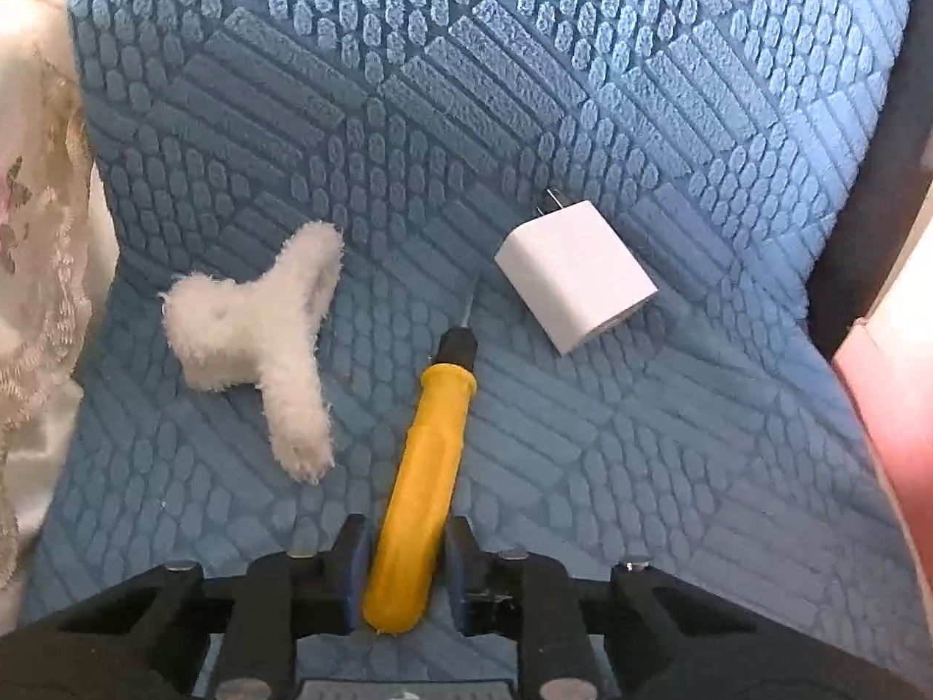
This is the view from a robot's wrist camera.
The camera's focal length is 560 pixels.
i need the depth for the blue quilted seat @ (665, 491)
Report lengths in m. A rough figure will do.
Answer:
0.19
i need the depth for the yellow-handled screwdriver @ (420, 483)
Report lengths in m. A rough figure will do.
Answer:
0.17
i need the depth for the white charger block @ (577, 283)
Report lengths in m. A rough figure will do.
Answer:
0.21
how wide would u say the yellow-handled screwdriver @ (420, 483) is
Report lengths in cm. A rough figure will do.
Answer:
2
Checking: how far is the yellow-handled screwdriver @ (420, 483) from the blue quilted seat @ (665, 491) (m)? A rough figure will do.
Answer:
0.10
